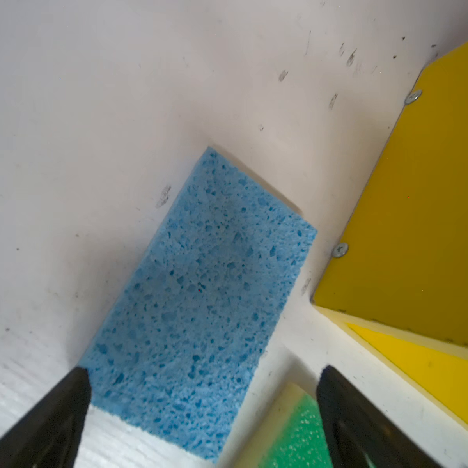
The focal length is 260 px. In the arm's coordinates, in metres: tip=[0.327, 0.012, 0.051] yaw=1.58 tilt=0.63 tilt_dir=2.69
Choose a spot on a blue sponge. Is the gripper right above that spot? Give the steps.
Blue sponge: pixel (173, 355)
Spot straight below the gripper: (181, 354)
Gap right in the picture ≈ -0.004 m
Gap up in the picture ≈ 0.000 m
Picture right, in the arm's axes = (cos(yaw), sin(yaw)) = (cos(1.58), sin(1.58)) = (-0.009, 1.000)
Picture up, in the arm's axes = (-sin(yaw), cos(yaw)) = (-1.000, -0.009)
Move = gap right × picture right + gap up × picture up = -0.004 × (-0.009, 1.000) + 0.000 × (-1.000, -0.009) = (0.000, -0.004) m
Target = tip + move = (0.327, 0.012) + (0.000, -0.004) = (0.327, 0.008) m
Length of the move = √(0.000² + (-0.004)²) = 0.004 m
Lined up (within 0.02 m)? 0.004 < 0.02, so yes
